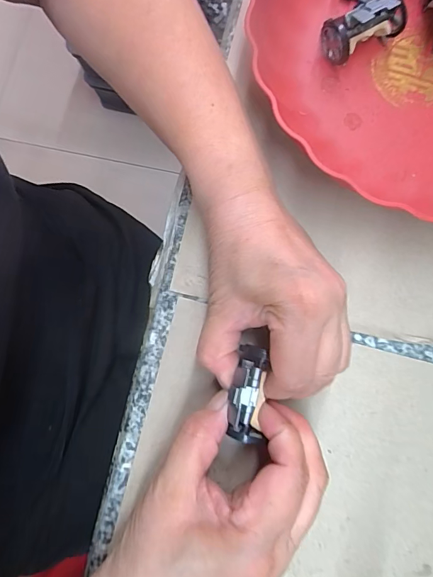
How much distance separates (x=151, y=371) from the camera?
255 millimetres

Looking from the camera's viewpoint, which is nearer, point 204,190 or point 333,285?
point 333,285

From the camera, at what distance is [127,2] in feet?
0.63

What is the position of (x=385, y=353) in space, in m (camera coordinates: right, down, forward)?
(0.105, 0.037, 0.255)

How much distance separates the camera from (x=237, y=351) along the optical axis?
0.22m

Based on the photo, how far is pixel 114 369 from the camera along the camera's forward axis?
14.76 inches

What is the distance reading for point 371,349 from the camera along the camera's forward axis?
0.26 metres

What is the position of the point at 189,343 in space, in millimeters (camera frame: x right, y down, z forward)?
(-17, 31, 255)

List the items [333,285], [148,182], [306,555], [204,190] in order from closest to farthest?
[333,285] < [204,190] < [306,555] < [148,182]

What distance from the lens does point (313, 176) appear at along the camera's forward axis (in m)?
0.26

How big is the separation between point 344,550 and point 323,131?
0.842 feet

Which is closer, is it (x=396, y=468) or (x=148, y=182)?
(x=396, y=468)

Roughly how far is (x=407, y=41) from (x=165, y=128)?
19.3 cm

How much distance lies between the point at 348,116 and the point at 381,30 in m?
0.06

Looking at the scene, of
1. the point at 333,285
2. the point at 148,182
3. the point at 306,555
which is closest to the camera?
the point at 333,285

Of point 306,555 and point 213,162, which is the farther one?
point 306,555

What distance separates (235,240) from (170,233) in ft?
0.24

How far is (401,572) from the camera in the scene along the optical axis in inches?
9.74

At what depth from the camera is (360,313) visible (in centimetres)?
25.6

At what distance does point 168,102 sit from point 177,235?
8.5 centimetres

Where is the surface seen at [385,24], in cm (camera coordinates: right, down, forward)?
(11.2, -17.8, 24.6)

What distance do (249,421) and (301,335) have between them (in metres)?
0.06

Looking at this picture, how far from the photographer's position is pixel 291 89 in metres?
0.26
